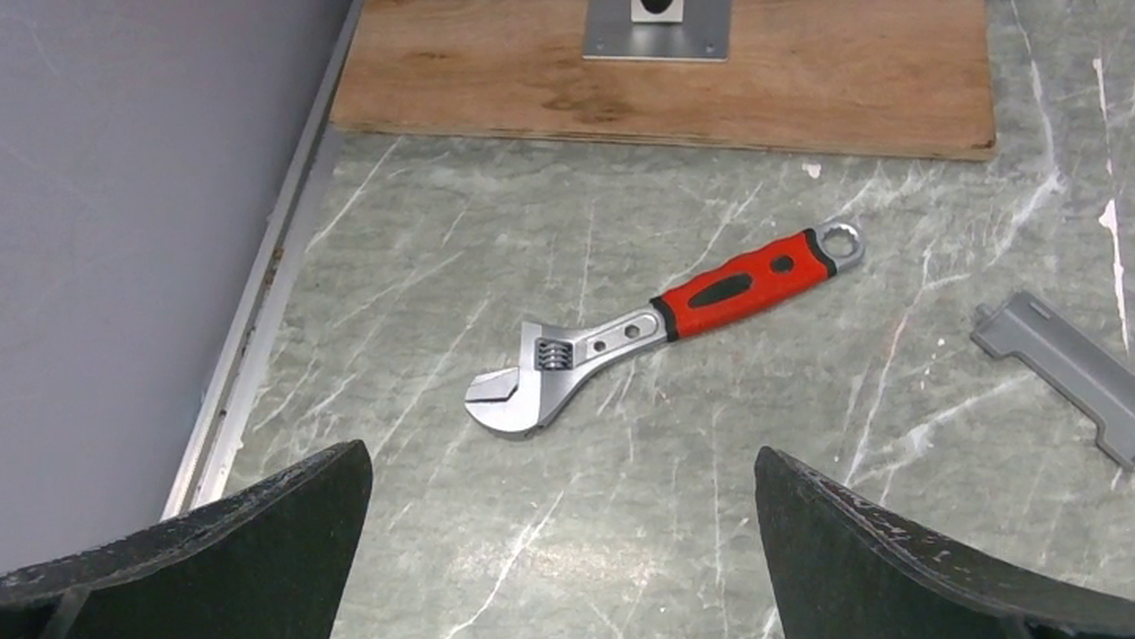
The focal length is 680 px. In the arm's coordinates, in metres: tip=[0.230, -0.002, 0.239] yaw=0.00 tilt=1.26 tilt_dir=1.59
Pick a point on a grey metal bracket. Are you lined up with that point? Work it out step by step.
Grey metal bracket: pixel (1077, 379)
Where the gripper would land if lowered vertically: (601, 570)
Error right in the picture ≈ 0.261 m
Error up in the picture ≈ 0.101 m
Picture right, in the arm's axes = (cos(yaw), sin(yaw)) = (cos(0.00), sin(0.00)) = (1.000, 0.000)
Picture up, in the arm's axes = (-sin(yaw), cos(yaw)) = (0.000, 1.000)
Move = error right × picture right + error up × picture up = 0.261 × (1.000, 0.000) + 0.101 × (0.000, 1.000) = (0.261, 0.101) m
Target = tip + move = (0.230, -0.002) + (0.261, 0.101) = (0.491, 0.099) m
Distance to move = √(0.261² + 0.101²) = 0.280 m
Lined up (within 0.02 m)? 0.280 ≥ 0.02, so no
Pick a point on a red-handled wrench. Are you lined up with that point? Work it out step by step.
Red-handled wrench: pixel (661, 322)
Where the gripper would land if lowered vertically: (601, 570)
Error right in the picture ≈ 0.034 m
Error up in the picture ≈ 0.139 m
Picture right, in the arm's axes = (cos(yaw), sin(yaw)) = (cos(0.00), sin(0.00)) = (1.000, 0.000)
Picture up, in the arm's axes = (-sin(yaw), cos(yaw)) = (0.000, 1.000)
Move = error right × picture right + error up × picture up = 0.034 × (1.000, 0.000) + 0.139 × (0.000, 1.000) = (0.034, 0.139) m
Target = tip + move = (0.230, -0.002) + (0.034, 0.139) = (0.264, 0.137) m
Distance to move = √(0.034² + 0.139²) = 0.143 m
Lined up (within 0.02 m)? 0.143 ≥ 0.02, so no
